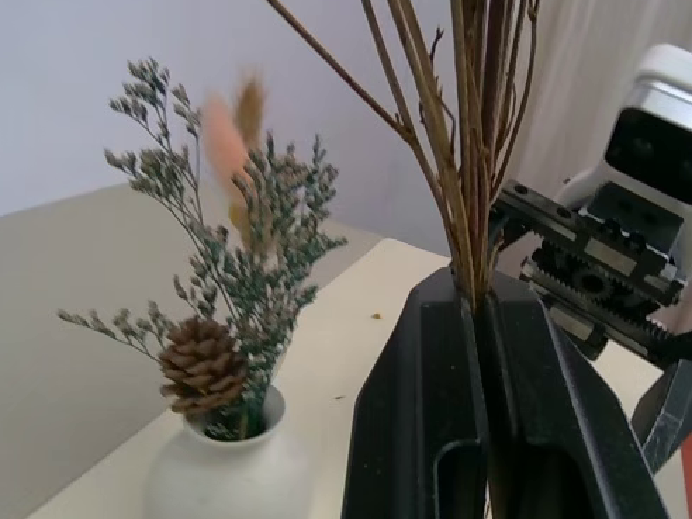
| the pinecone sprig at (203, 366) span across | 3.1cm |
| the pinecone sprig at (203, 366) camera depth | 23.1cm |
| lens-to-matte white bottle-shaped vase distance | 23.9cm |
